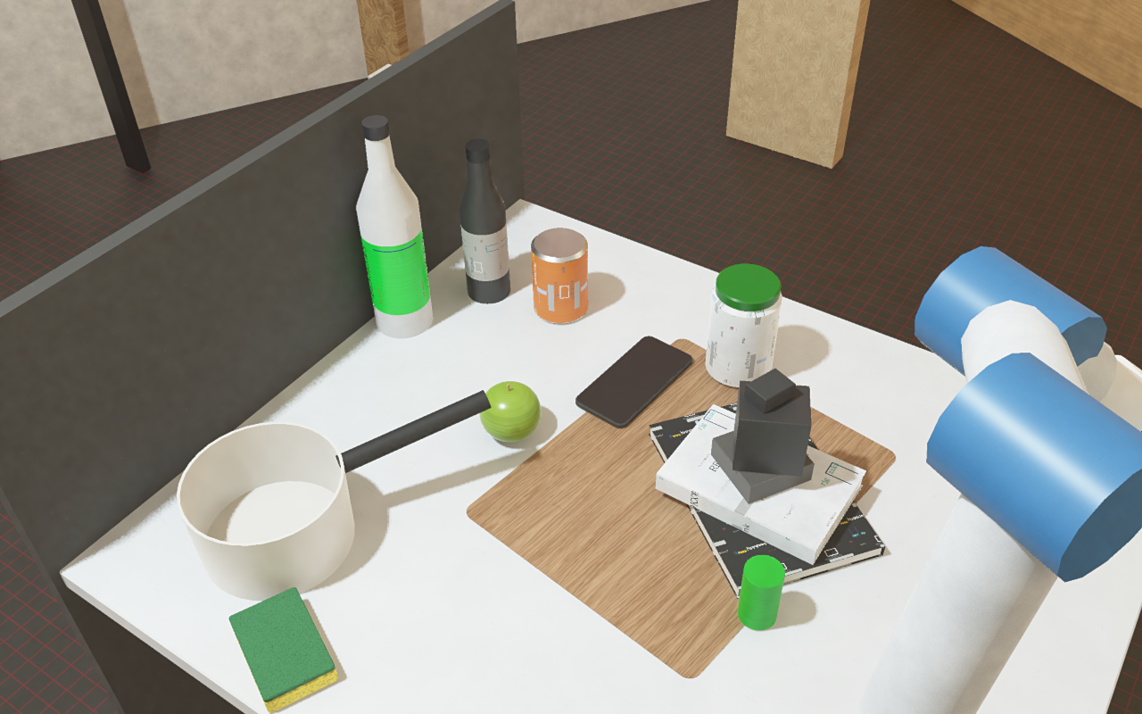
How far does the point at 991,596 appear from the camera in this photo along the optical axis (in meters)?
0.577

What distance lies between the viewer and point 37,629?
7.285 feet

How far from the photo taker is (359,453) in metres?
1.152

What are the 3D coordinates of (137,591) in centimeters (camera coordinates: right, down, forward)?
(-45.5, 24.6, 114.1)

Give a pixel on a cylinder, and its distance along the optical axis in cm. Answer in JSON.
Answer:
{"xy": [760, 592], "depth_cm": 105.1}

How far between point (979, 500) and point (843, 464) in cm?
65.6

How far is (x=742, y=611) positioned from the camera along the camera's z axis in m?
1.089

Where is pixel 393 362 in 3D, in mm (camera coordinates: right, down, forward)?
(-228, 7, 1402)

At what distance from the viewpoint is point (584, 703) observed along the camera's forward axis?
40.86 inches

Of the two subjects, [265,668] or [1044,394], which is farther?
[265,668]

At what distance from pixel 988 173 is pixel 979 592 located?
313.8 centimetres

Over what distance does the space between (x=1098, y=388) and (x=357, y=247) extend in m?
0.925

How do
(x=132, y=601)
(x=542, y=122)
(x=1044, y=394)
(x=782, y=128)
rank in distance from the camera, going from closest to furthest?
(x=1044, y=394) < (x=132, y=601) < (x=782, y=128) < (x=542, y=122)

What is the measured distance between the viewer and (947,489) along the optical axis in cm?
123.0

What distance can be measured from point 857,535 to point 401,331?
63.3cm

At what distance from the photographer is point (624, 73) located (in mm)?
3959

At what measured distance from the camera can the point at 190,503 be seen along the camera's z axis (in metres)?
1.148

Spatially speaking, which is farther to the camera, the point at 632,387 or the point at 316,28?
the point at 316,28

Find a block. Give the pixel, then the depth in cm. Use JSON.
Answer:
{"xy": [769, 390], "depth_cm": 111.2}
